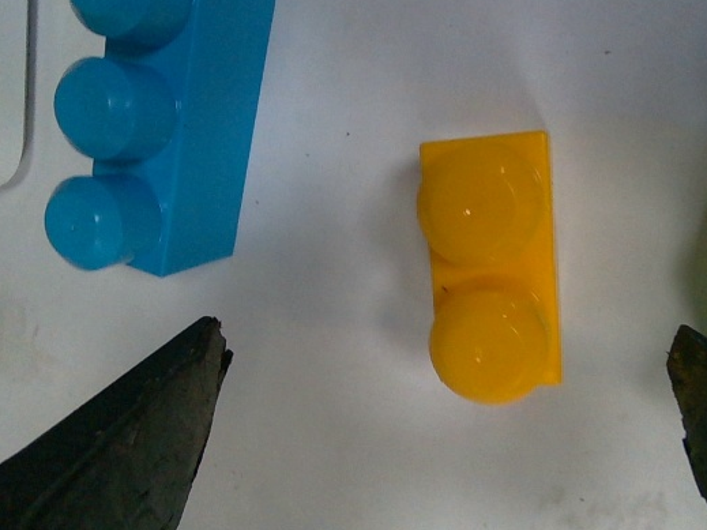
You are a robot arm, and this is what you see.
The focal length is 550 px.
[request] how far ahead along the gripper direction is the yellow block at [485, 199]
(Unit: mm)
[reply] 22 millimeters
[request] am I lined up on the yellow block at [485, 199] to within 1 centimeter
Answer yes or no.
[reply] no
